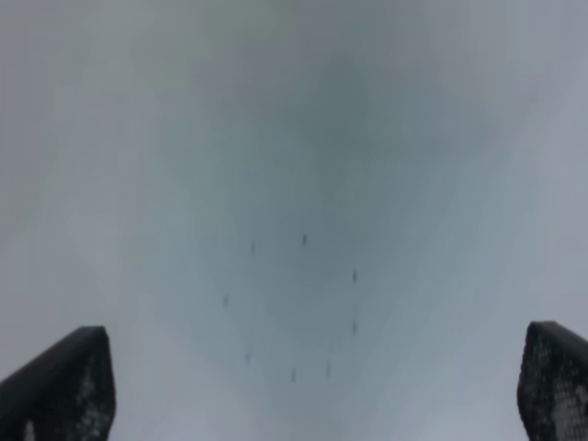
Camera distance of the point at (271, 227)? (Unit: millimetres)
around 329 mm

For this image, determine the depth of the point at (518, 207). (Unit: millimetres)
around 330 mm

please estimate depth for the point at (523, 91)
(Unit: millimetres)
around 323 mm

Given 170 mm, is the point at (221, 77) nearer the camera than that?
no

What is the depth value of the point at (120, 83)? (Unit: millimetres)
around 320 mm

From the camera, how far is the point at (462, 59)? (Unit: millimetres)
around 321 mm

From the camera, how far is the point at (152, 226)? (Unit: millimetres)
around 328 mm

